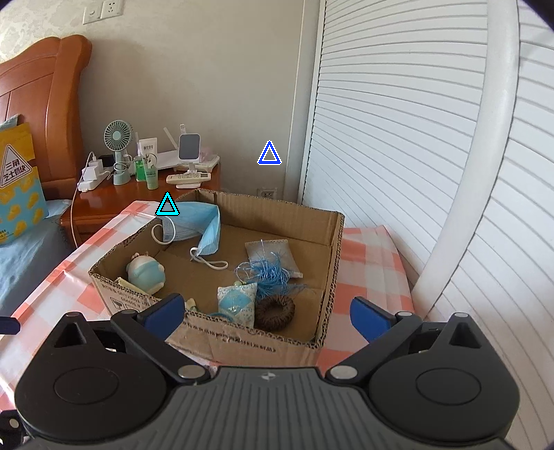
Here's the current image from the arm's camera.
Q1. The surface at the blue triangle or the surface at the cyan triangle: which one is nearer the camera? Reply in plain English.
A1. Between the surface at the blue triangle and the surface at the cyan triangle, the lens is nearest to the surface at the cyan triangle.

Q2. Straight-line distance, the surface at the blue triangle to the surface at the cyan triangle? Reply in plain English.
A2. As the crow flies, the surface at the blue triangle to the surface at the cyan triangle is 740 millimeters.

